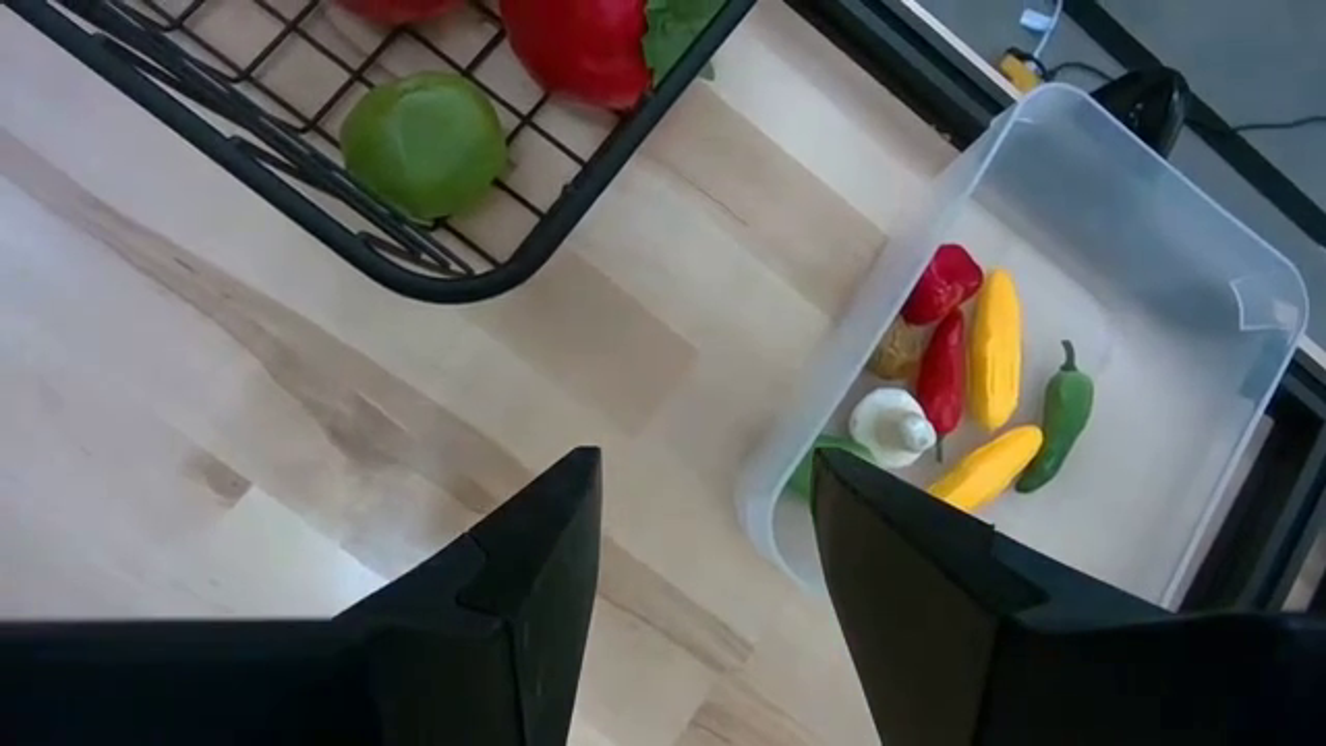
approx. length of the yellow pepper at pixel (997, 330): 0.064 metres
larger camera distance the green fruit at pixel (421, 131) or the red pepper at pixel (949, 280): The red pepper
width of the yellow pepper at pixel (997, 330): 0.019 metres
